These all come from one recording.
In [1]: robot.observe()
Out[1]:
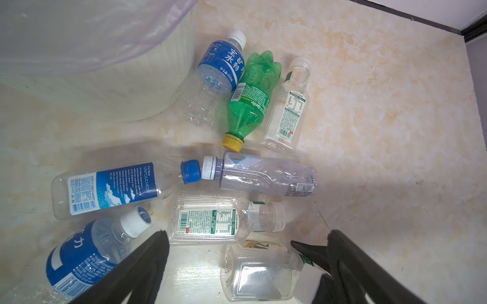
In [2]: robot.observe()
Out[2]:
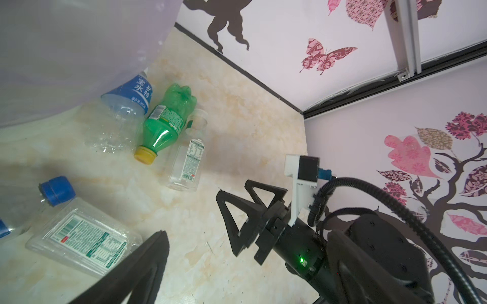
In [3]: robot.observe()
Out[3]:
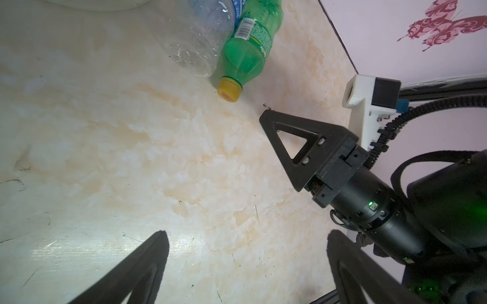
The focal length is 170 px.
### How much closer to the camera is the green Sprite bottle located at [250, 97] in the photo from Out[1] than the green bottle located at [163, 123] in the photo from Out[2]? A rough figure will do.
43mm.

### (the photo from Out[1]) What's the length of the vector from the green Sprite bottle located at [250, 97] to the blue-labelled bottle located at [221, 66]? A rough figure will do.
58mm.

